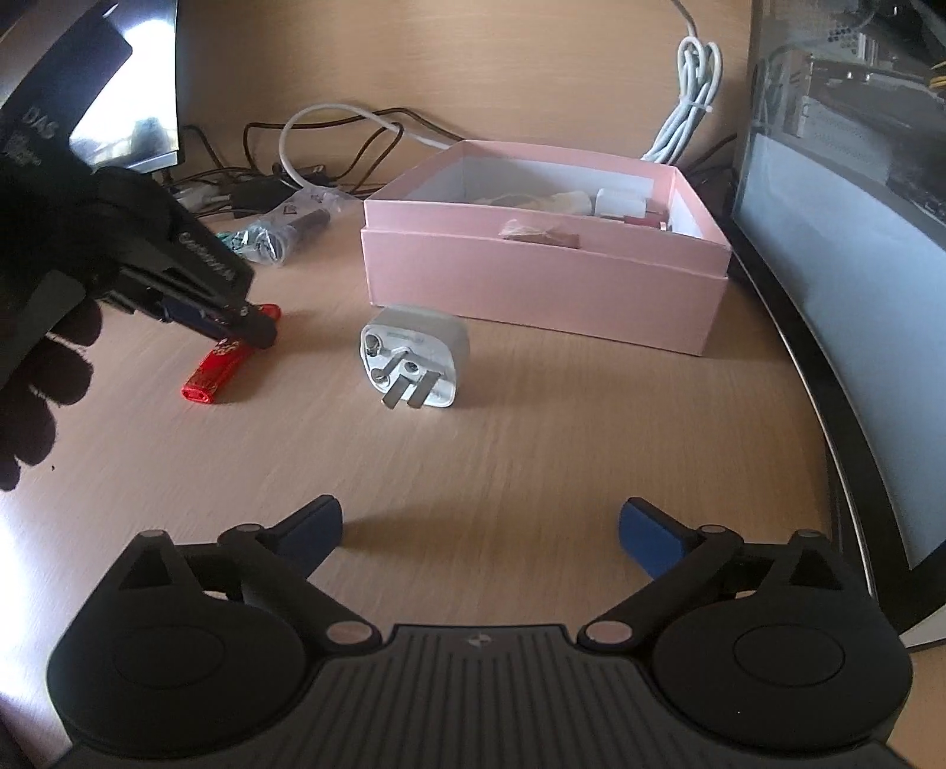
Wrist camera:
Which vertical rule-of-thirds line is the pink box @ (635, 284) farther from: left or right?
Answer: left
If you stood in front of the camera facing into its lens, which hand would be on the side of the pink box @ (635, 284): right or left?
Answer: left
